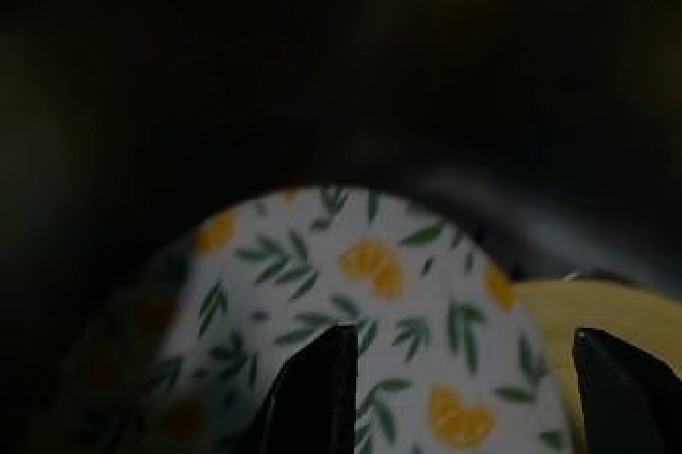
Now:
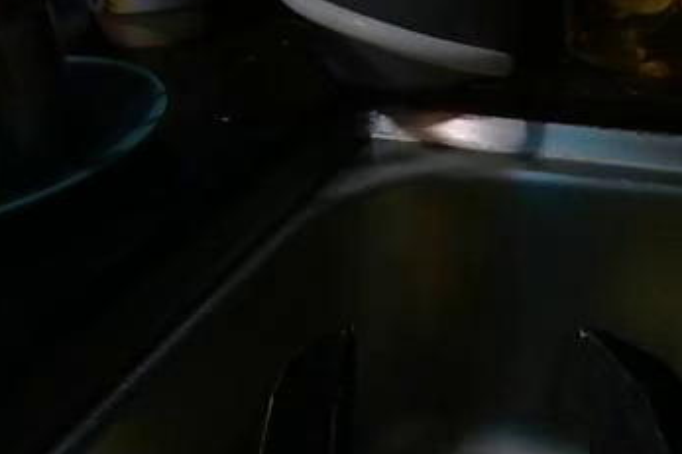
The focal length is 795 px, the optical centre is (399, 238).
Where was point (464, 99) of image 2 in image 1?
out of view
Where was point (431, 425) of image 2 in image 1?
[405, 142]
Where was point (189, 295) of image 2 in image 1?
out of view
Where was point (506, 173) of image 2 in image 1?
out of view
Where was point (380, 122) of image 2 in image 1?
out of view
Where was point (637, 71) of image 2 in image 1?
out of view
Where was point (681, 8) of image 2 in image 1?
out of view
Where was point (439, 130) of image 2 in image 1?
out of view
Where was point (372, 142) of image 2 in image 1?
out of view
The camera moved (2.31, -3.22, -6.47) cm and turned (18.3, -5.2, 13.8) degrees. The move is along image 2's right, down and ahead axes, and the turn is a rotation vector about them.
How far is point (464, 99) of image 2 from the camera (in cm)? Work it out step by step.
Match in image 1: out of view, so can't triangulate
Depth by eye ~ 41.0 cm
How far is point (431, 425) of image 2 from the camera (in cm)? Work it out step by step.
Match in image 1: (405, 142)
Lens distortion: small
Corrected for the turn = (405, 142) rotated by (-18.3, 5.2, -13.8) degrees = (485, 389)
Parallax in x = 485 - 431 = 54 px
Pixels from centre = 485 - 399 = 86 px
Depth = (focal length * move right - pixels from centre * move ahead) / parallax = (795 * 2.31 - 86 * (-6.47)) / 54 = (1836.45 - (-556.42)) / 54 = 2392.87 / 54 = 44.3 cm
